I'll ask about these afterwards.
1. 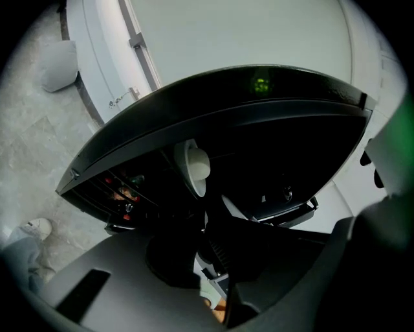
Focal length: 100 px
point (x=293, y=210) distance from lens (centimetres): 23.5
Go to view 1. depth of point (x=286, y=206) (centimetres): 24.4
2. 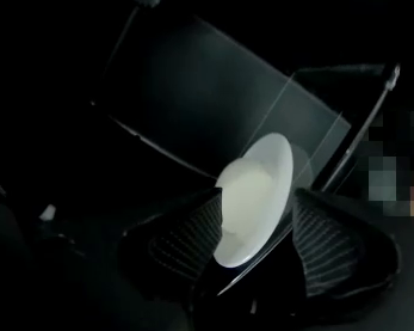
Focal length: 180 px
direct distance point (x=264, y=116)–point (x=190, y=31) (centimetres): 20.6
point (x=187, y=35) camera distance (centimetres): 26.4
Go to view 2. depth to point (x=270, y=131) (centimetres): 31.8
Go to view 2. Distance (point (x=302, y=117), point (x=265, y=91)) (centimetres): 8.9
